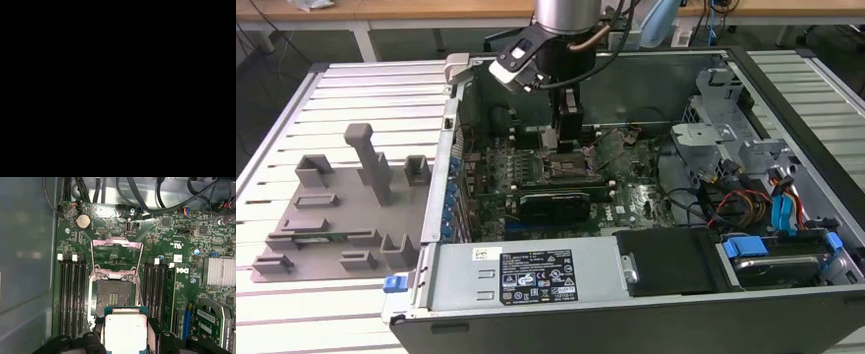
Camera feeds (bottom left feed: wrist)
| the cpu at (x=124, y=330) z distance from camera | 14.7 centimetres |
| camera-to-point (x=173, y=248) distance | 22.3 centimetres |
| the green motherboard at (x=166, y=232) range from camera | 22.2 centimetres |
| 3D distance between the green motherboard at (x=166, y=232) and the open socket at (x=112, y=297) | 12.7 centimetres |
